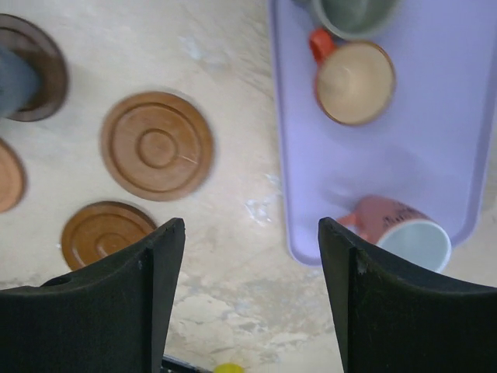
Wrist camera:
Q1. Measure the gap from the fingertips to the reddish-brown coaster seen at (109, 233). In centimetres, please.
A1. Estimated at 24cm.

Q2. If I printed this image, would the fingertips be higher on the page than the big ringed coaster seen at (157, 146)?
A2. No.

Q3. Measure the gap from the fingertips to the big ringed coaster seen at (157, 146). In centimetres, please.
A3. Estimated at 19cm.

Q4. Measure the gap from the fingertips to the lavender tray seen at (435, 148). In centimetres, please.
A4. Estimated at 27cm.

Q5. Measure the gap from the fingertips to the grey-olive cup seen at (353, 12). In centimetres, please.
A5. Estimated at 22cm.

